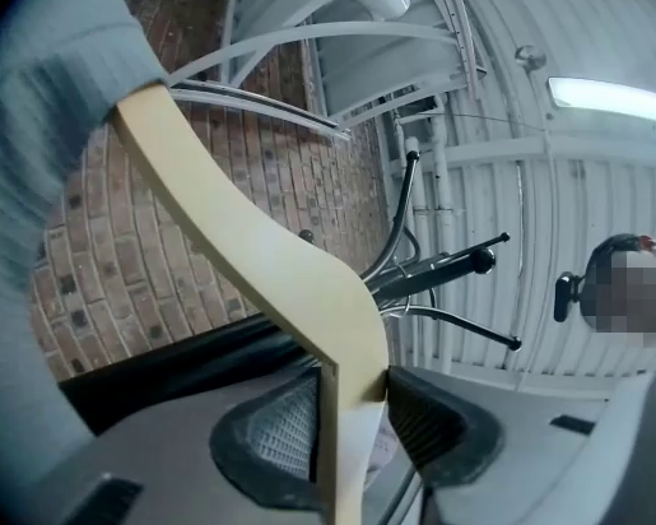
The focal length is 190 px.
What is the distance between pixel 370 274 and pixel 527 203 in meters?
1.635

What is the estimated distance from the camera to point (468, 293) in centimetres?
140.2

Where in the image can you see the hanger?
[250, 249]

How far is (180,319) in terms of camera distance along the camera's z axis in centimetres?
46.5

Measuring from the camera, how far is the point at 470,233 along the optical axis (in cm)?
129.7

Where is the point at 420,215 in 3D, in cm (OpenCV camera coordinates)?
(60.8, -31.6, 116.4)

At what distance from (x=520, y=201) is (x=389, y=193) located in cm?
102.9

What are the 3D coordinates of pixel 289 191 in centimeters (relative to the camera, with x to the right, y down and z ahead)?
(-15.3, -27.7, 73.8)

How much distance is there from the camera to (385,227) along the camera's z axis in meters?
1.328

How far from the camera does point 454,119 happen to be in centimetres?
113.8

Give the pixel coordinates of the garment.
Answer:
[21, 199]

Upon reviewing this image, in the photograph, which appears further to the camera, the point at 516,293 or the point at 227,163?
the point at 516,293

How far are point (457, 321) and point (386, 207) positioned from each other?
1.254 m

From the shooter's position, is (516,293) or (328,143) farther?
(516,293)

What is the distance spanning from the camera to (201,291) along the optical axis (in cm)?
51.2

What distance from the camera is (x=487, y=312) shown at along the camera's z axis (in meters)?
1.310

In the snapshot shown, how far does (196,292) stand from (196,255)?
10.3cm

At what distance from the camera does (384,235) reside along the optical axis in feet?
4.295
